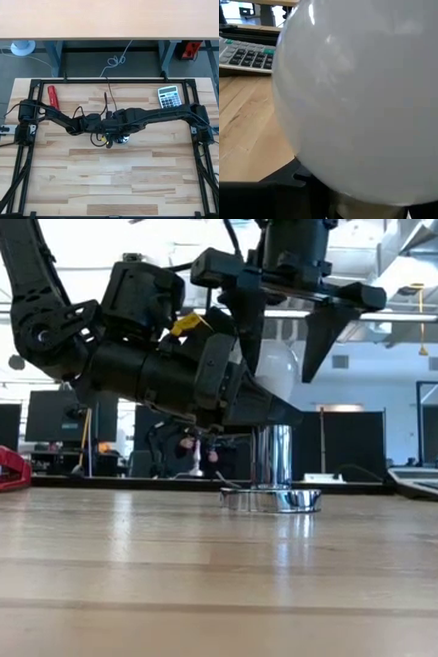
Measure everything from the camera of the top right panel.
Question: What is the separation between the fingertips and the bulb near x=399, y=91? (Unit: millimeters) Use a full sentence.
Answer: The separation between the fingertips and the bulb near x=399, y=91 measures 68 millimeters.

